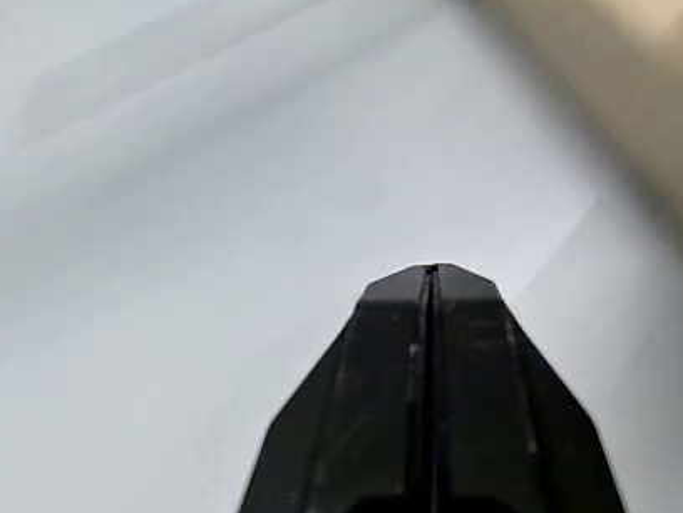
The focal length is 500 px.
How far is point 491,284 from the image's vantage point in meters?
0.078

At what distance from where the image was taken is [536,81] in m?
0.134

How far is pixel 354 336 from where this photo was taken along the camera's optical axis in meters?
0.070

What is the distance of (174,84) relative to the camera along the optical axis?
19.6 cm

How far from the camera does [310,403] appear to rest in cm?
6.5

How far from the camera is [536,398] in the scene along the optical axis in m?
0.060

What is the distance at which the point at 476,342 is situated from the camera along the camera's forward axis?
0.066 meters

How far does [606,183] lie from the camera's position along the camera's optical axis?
0.377 feet

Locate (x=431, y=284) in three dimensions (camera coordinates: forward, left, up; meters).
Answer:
(0.084, -0.015, -0.005)

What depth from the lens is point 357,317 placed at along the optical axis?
7.4cm
